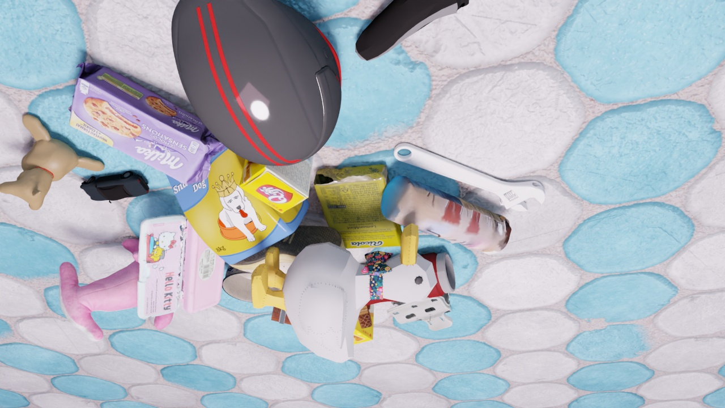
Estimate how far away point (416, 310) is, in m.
1.088
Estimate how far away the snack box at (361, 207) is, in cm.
87.9
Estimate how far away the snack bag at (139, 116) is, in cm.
72.1
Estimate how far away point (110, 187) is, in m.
0.847
